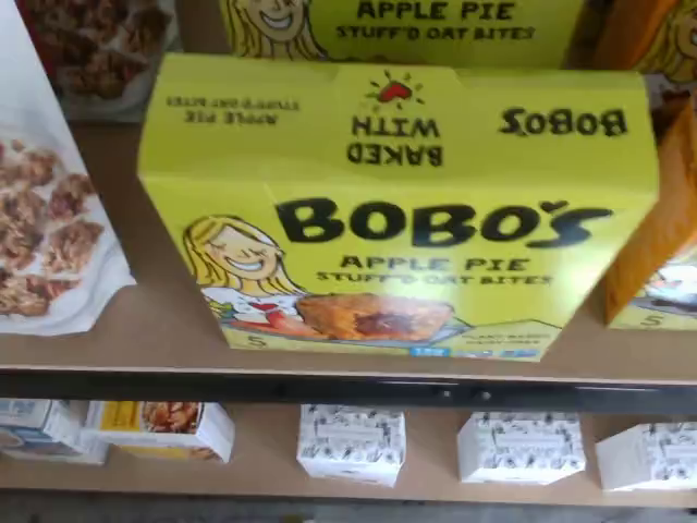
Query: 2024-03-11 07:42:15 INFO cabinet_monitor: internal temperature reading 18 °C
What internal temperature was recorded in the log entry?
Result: The recorded internal temperature was 18 °C.
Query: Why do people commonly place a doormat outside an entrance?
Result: A doormat allows people to wipe dirt and moisture from their shoes before they enter.
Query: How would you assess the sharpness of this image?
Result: The image is somewhat soft and blurry, particularly in the fine print.
Query: Tell me how far into the scene the green box at x=404, y=206 sits, measured from the camera. Measure in cm. Roughly is fine. Say it as you would aloud.
Result: Twenty centimetres.
Query: Which one is more in the foreground, the white granola bag at x=50, y=230 or the spot at pixel x=349, y=235?
Result: The spot at pixel x=349, y=235.
Query: How far away does the spot at pixel x=139, y=430 sit from the point where this was shot in cm? Roughly is fine. Say it as you would aloud.
Result: Seventy-seven centimetres.
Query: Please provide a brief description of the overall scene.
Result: The photo shows packaged food products arranged on brown shelves. A large yellow-green box stands on the upper shelf among other packages, and a row of smaller boxes sits on the shelf below.
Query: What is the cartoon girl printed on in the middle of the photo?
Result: The front of a yellow-green box.
Query: How far does the camera sit from the spot at pixel x=286, y=247 in cm? Roughly is fine. Say it as you would aloud.
Result: Twenty-three centimetres.
